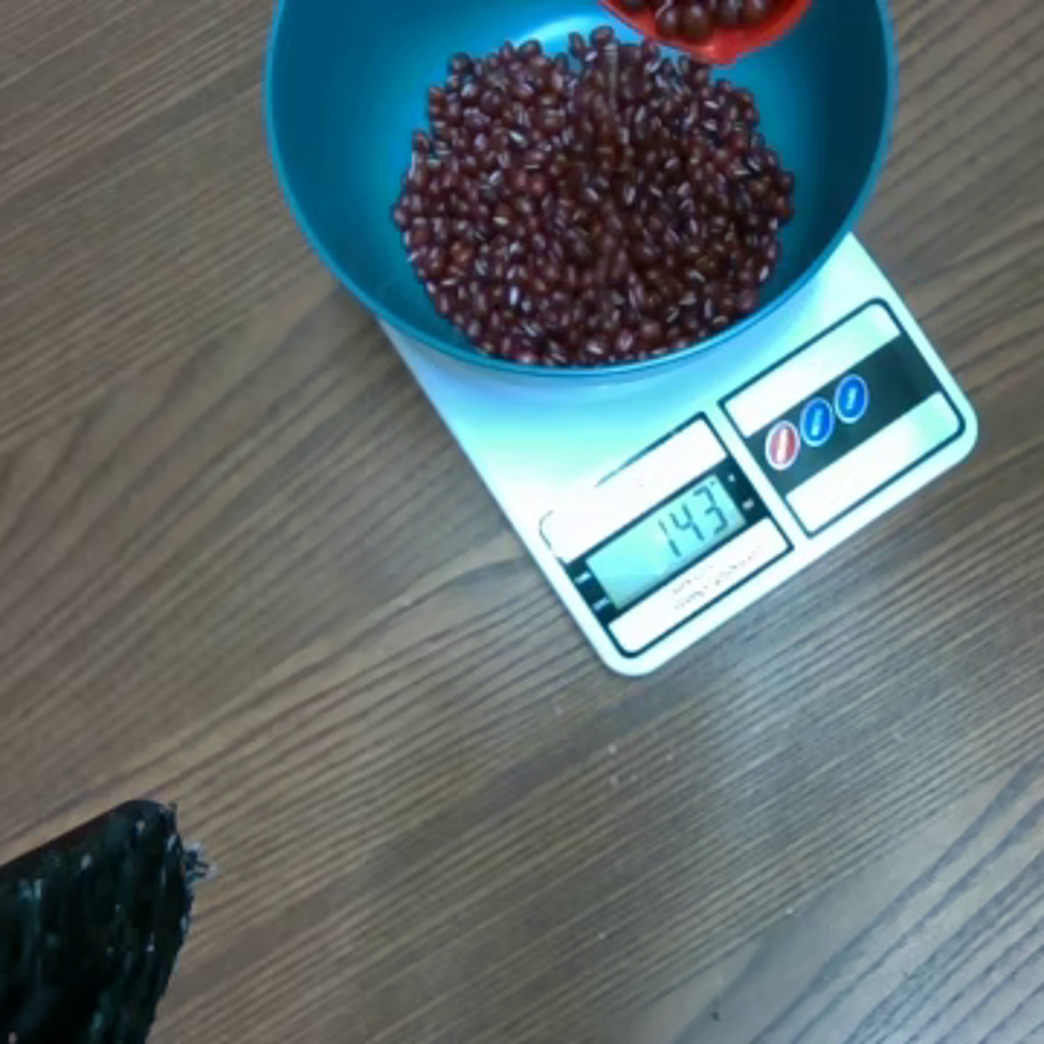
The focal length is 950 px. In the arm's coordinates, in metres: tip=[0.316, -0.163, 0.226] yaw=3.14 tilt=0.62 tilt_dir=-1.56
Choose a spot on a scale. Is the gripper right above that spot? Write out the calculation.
Scale: at (891, 436)
Spot straight below the gripper: (650, 735)
Gap right in the image ≈ 0.081 m
Gap up in the image ≈ 0.101 m
Image right, in the arm's axes = (cos(yaw), sin(yaw)) = (cos(3.14), sin(3.14)) = (-1.000, 0.002)
Image up, in the arm's axes = (-sin(yaw), cos(yaw)) = (-0.002, -1.000)
Move = gap right * image right + gap up * image up = 0.081 * (-1.000, 0.002) + 0.101 * (-0.002, -1.000) = (-0.081, -0.101) m
Target = tip + move = (0.316, -0.163) + (-0.081, -0.101) = (0.235, -0.264) m
Length of the move = sqrt((-0.081)^2 + (-0.101)^2) = 0.129 m
Lined up (within 0.02 m)? 0.129 >= 0.02, so no
